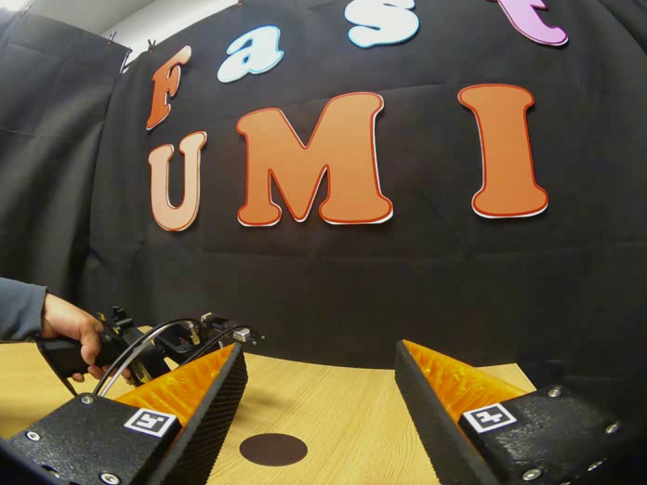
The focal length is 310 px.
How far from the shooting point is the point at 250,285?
0.681 m

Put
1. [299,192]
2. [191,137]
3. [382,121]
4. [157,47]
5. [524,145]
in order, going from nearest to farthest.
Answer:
[524,145]
[382,121]
[299,192]
[191,137]
[157,47]

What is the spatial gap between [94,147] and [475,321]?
1426mm

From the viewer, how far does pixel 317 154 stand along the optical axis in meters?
0.575

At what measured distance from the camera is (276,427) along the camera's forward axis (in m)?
0.349

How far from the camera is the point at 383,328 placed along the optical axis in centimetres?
55.8

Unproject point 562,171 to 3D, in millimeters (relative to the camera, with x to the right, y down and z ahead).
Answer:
(430, -131, 393)

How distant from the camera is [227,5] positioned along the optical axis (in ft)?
2.387

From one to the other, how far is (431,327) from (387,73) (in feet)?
1.877

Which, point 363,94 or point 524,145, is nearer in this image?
point 524,145

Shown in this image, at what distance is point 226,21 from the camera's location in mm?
700

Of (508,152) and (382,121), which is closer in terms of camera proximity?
(508,152)

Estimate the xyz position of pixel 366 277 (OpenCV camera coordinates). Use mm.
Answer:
(82, 76, 564)

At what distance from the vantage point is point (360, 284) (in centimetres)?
57.1

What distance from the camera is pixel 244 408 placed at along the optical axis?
40.5cm

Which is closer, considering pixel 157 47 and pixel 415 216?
pixel 415 216

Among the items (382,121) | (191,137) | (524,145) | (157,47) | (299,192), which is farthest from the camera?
(157,47)

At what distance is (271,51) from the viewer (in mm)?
623

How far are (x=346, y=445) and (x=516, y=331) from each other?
374 mm

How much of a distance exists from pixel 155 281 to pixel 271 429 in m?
0.695

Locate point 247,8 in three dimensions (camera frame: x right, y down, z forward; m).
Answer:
(-0.246, -0.858, 0.666)

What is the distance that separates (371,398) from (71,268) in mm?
1164

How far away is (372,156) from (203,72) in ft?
2.134
